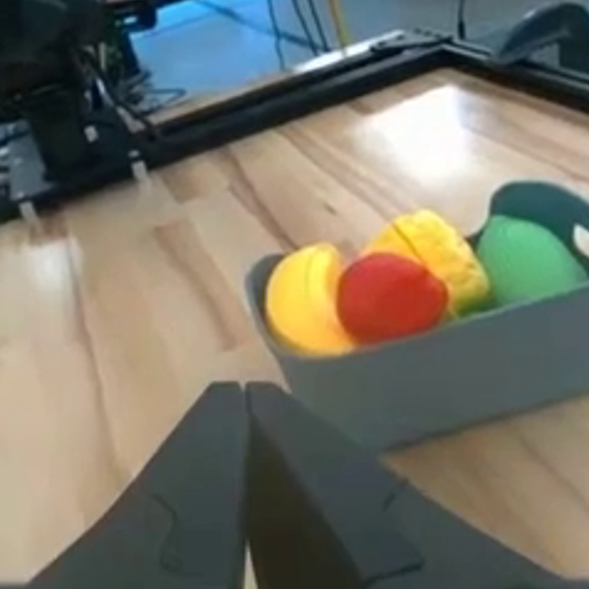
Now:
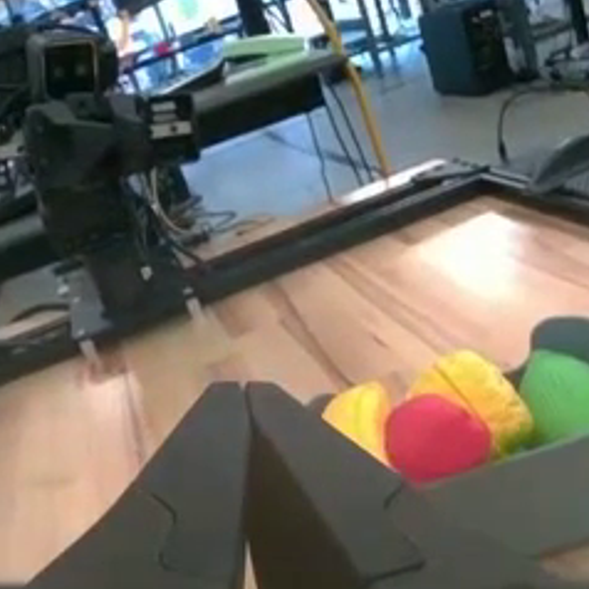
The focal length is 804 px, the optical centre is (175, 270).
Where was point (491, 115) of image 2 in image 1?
[450, 0]
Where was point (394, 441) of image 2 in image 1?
[346, 300]
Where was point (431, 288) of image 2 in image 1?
[386, 158]
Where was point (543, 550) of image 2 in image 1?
[490, 416]
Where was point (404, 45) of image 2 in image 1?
out of view
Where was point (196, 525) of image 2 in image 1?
on the gripper
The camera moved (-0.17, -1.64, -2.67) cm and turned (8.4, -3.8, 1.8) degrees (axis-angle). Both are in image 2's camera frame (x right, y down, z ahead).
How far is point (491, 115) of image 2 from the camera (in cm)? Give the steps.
Match in image 1: (450, 0)
Lens distortion: small
Without the rotation = (450, 0) rotated by (-8.4, 3.8, -1.8) degrees = (492, 112)
Shift in y = 112 - 115 = -3 px, too small to triangulate
Depth by eye ≈ 382.6 cm
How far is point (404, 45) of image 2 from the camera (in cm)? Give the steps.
Match in image 1: out of view, so can't triangulate
Depth by eye ≈ 516.3 cm
